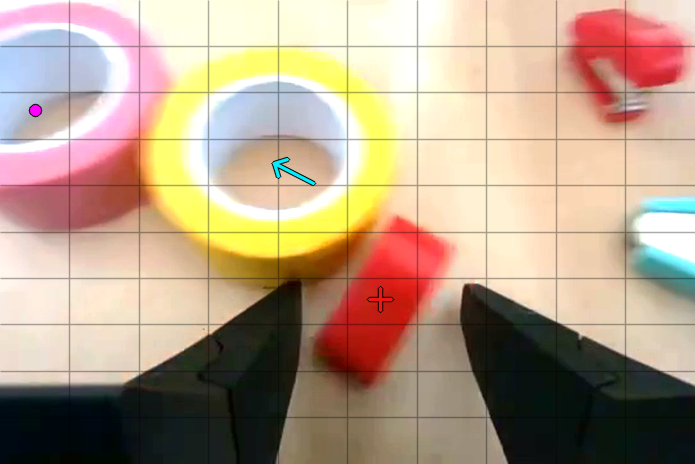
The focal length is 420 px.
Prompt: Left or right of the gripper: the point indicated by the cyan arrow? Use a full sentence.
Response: From the hand's current position, the point indicated by the cyan arrow is to the left.

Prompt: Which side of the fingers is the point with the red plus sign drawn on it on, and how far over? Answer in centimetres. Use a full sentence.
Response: Centering the tool tip on the point with the red plus sign drawn on it calls for a sideways translation of 0.3 cm to the left.

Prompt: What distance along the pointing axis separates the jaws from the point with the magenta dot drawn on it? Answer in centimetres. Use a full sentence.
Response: The fingertips would draw even with the point with the magenta dot drawn on it after a forward move of 2.9 cm.

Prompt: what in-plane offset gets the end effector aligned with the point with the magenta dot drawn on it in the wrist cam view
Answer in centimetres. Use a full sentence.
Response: Getting the TCP in line with the point with the magenta dot drawn on it takes 10.1 cm to the left and 4.6 cm up.

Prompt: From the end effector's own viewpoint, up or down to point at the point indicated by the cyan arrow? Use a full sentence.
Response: To point straight at the point indicated by the cyan arrow, the robot's hand shifts in its camera picture up.

